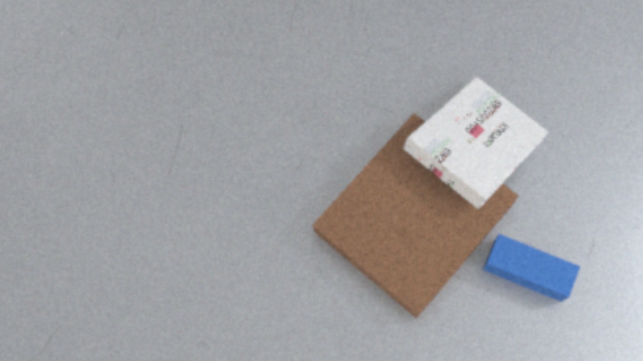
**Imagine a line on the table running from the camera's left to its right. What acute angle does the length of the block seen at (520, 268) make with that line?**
24°.

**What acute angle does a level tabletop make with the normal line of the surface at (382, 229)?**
90°.

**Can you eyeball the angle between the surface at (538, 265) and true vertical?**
90°.

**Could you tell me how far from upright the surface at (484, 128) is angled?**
66°.

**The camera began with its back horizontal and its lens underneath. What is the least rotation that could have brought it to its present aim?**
18°.

